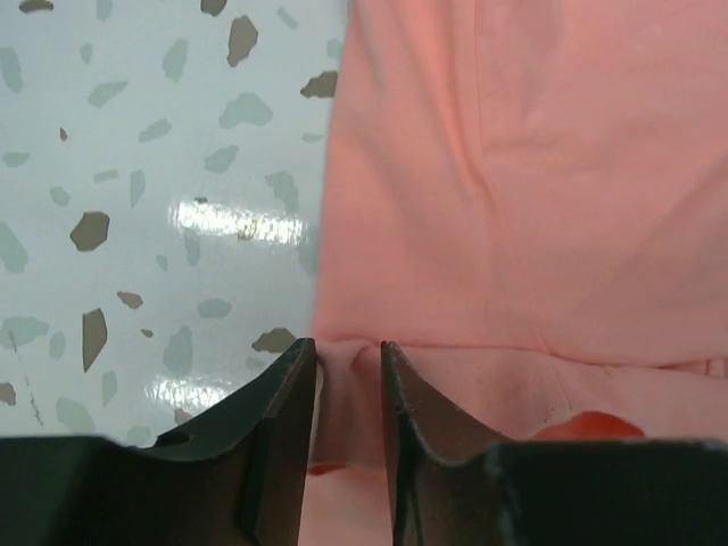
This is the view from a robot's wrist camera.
Is the cloth at column 524, row 228 further left than the gripper is? Write 1 for yes and 0 for no.
Answer: 0
What's the z-distance of the cloth at column 524, row 228 from the camera, in mm? Tell me briefly.
Answer: Depth: 171 millimeters.
